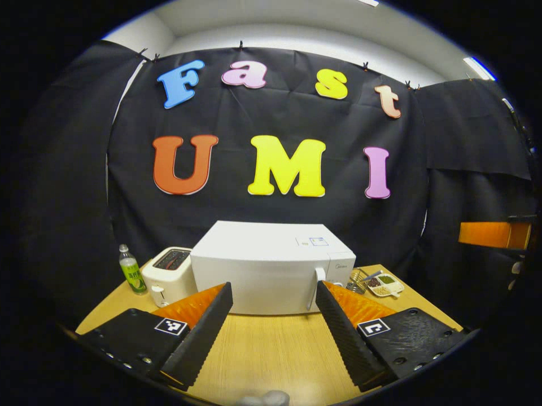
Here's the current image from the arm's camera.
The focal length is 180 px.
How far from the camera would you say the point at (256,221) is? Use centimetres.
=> 78.0 cm
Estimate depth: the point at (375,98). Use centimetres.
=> 72.0 cm
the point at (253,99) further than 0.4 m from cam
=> yes
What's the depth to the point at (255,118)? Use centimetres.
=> 71.7 cm
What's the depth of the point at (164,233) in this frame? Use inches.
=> 27.2 in
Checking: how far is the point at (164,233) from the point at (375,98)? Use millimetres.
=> 1327 mm
